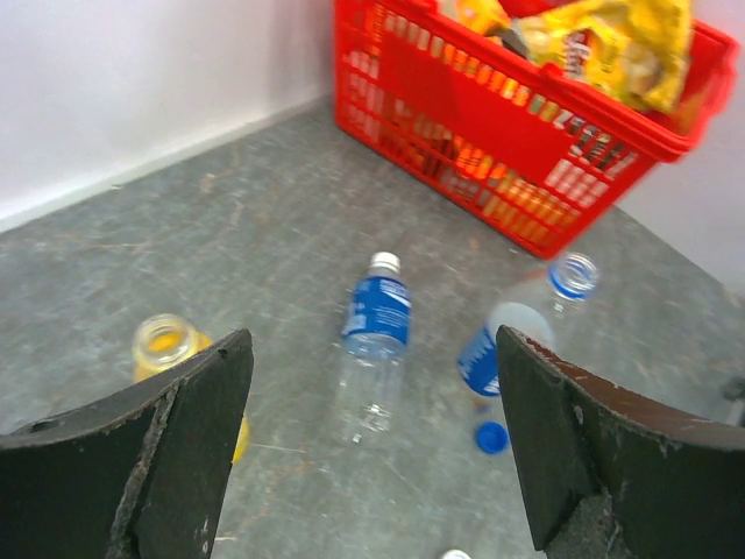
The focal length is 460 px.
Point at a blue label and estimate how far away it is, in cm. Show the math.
Position in the image: (381, 303)
Endpoints: (350, 305), (410, 312)
Apparent size = sqrt((410 - 350)^2 + (312 - 305)^2) = 60 px
Real size: about 6.2 cm
Distance = focal length * real size / apparent size = 460 * 6.2 / 60 = 47.5 cm
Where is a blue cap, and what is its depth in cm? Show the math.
Position in the image: (492, 439)
Endpoints: (491, 422), (491, 453)
Apparent size = 453 - 422 = 31 px
Real size: about 3.1 cm
Distance = focal length * real size / apparent size = 460 * 3.1 / 31 = 46.0 cm
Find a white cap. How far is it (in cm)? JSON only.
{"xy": [389, 261], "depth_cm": 51.8}
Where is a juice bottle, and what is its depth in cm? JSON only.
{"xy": [167, 340], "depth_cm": 24.4}
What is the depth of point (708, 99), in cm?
47.6
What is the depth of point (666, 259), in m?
0.68
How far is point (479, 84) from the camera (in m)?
0.50
